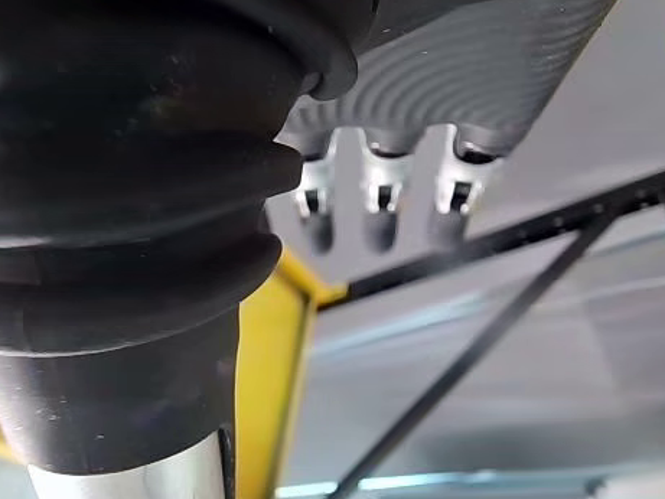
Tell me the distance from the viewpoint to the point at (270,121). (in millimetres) The point at (270,121) sits about 67 mm away.
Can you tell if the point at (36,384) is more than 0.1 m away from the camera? no
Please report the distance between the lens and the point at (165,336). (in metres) Estimated at 0.060 m.
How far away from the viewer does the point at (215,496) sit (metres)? I'd estimate 0.079 m.
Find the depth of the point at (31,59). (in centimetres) It's 4.4 cm away.
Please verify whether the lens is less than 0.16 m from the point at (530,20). yes
